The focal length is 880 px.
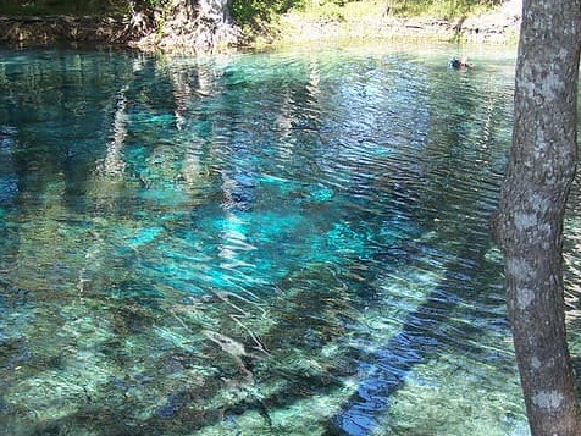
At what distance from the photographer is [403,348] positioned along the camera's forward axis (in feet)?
25.6

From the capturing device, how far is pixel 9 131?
655 inches

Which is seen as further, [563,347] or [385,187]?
[385,187]

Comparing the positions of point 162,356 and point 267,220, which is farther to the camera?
point 267,220

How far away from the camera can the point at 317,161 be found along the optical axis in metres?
14.7

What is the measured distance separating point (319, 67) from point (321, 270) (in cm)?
1550

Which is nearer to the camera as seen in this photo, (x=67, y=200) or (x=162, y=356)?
(x=162, y=356)

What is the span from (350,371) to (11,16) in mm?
23985

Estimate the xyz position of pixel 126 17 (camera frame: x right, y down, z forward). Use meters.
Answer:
(-5.29, -6.44, 29.00)

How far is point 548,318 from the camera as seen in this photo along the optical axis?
2.92 m

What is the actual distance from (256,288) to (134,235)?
94.5 inches

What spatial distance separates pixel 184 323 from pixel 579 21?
6117 mm

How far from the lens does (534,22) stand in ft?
8.94

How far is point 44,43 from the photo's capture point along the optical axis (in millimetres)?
27662

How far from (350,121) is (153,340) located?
1075cm

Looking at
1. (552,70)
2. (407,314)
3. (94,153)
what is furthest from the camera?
(94,153)

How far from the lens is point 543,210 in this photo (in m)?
2.82

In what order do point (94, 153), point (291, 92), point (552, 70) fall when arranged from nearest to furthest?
1. point (552, 70)
2. point (94, 153)
3. point (291, 92)

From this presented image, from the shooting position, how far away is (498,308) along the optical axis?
8726 mm

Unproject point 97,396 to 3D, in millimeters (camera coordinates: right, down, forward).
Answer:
(-1505, 1387, 6843)

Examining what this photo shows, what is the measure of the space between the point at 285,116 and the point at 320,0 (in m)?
16.6

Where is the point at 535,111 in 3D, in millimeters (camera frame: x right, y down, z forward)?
(766, -332, 2766)

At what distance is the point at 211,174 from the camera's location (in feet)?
45.6
